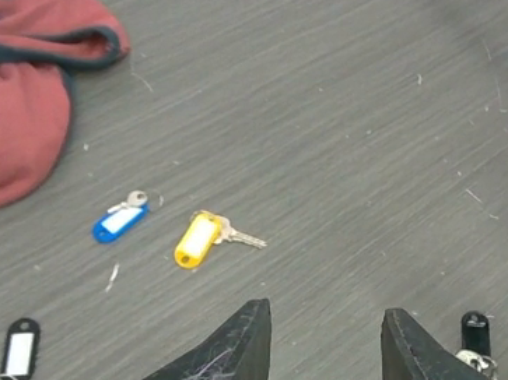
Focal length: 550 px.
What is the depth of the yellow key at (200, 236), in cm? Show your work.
Physical span ~ 4.8 cm
Endpoints: (183, 268), (212, 215)
Span in the image = sqrt((212 - 183)**2 + (268 - 215)**2) = 60 px
Depth = focal length * physical span / span in the image = 550 * 4.8 / 60 = 44.0 cm
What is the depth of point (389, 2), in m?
0.582
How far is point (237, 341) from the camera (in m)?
0.111
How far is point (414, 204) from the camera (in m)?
0.479
